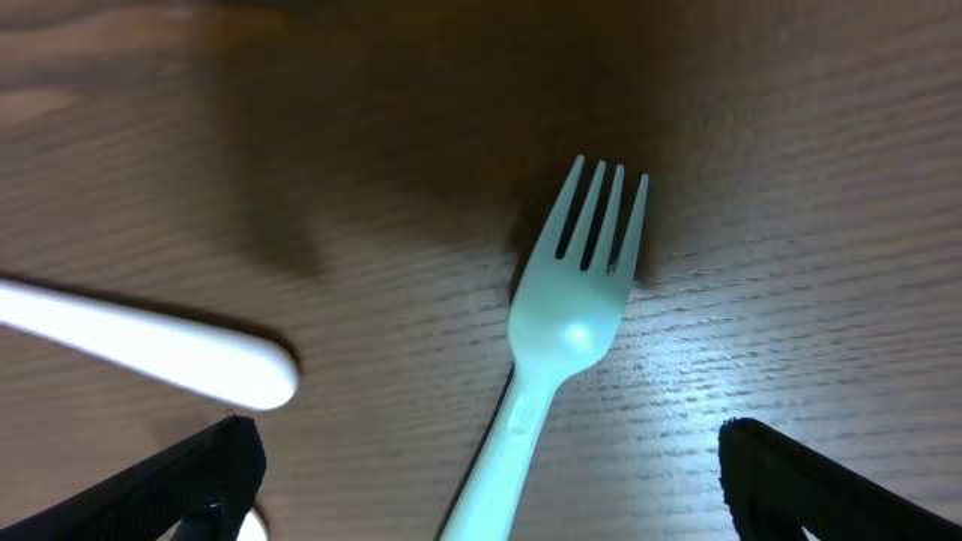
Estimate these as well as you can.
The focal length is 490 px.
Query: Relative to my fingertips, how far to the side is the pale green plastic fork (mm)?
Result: right by 20 mm
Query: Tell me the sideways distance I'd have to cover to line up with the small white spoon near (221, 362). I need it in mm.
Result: left by 75 mm
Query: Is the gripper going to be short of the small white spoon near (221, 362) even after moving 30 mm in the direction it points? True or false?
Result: true
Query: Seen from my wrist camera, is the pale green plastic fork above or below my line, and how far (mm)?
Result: up by 13 mm
